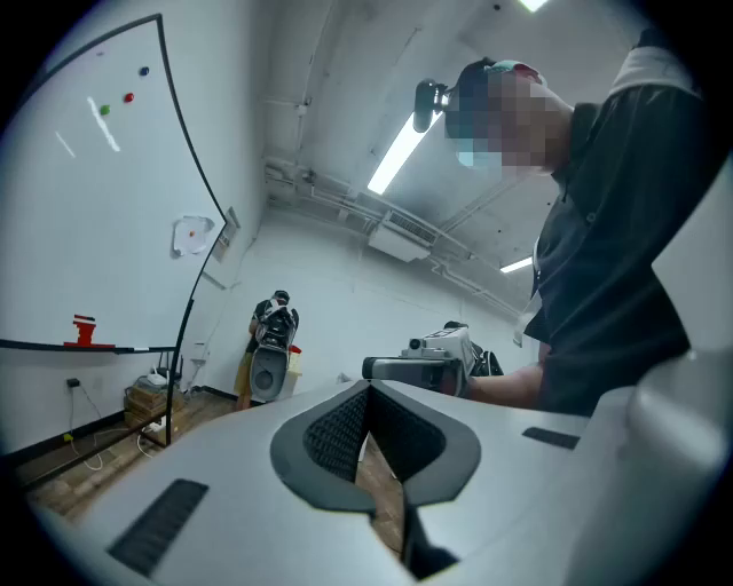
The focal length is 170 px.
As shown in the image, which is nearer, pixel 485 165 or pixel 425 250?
pixel 485 165

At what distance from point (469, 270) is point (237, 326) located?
4.330 metres

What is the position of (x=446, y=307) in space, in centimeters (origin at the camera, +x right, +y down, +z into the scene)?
(167.5, 29.2, 342.1)

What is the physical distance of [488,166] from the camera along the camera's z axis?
1.457m

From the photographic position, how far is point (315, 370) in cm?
223.5

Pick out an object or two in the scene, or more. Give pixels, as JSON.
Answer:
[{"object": "board", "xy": [92, 173]}]

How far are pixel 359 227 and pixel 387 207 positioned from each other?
741 millimetres

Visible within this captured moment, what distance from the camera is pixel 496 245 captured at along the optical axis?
2.616 m

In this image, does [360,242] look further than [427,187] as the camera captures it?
Yes

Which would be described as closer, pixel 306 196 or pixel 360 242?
pixel 306 196

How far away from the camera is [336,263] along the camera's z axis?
280.8cm

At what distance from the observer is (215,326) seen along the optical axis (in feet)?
6.158

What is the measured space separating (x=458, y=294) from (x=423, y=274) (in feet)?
3.474

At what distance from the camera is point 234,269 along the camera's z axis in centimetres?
213.5

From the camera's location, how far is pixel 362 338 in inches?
103.25

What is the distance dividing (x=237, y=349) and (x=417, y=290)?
10.193 ft

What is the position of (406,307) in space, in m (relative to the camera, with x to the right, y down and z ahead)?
(0.721, 0.252, 3.064)

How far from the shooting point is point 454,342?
0.218 meters
